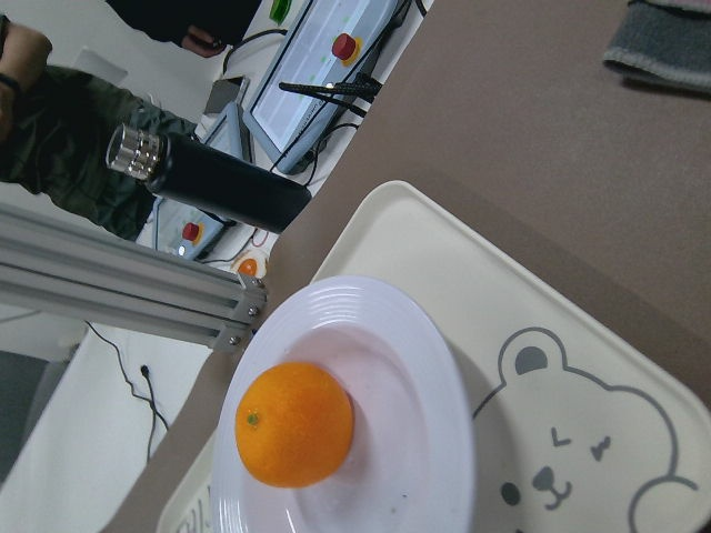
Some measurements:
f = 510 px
**Question:** I need to know: is the surface at column 622, row 419 over 10 inches from the camera? Reply YES or NO.
**Answer:** NO.

**Question:** What's the camera's distance to the surface at column 262, row 82?
**Answer:** 30.4 inches.

**Question:** camera to the surface at column 503, row 322 distance pls
**Answer:** 10.6 inches.

**Question:** Could you check if the surface at column 518, row 97 is closer to the camera than 5.1 inches? Reply YES or NO.
**Answer:** NO.

**Question:** How much distance separates the camera from the surface at column 313, row 152?
**Answer:** 25.4 inches.

**Question:** The surface at column 619, row 300 or the surface at column 21, row 288, farther from camera?
**Answer:** The surface at column 21, row 288.

